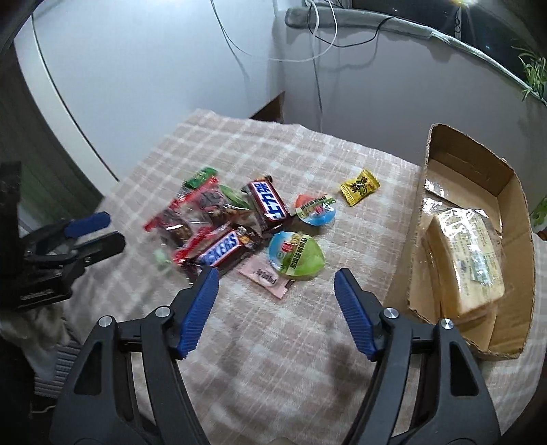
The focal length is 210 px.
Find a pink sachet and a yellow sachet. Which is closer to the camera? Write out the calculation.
Pink sachet: pixel (265, 277), depth: about 18.5 cm
Yellow sachet: pixel (359, 186), depth: about 22.1 cm
Comparison: 18.5 < 22.1
Closer: pink sachet
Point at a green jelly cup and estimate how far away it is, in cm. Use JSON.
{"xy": [297, 257], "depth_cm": 17.8}
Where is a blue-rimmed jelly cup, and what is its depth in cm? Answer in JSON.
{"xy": [316, 209], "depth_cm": 19.9}
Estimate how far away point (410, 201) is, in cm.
21.1
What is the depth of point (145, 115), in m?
0.307
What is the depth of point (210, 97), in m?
0.423
